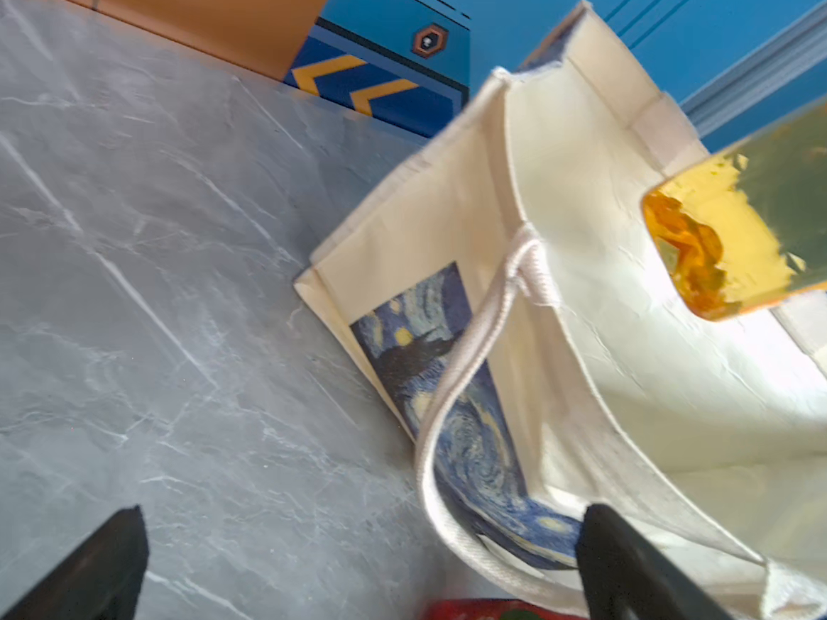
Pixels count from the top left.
Tell me whether the cream shopping bag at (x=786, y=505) is left or right of the end effector.
right
How far does the TCP still need to travel forward to reach the level of the cream shopping bag, in mm?
153 mm
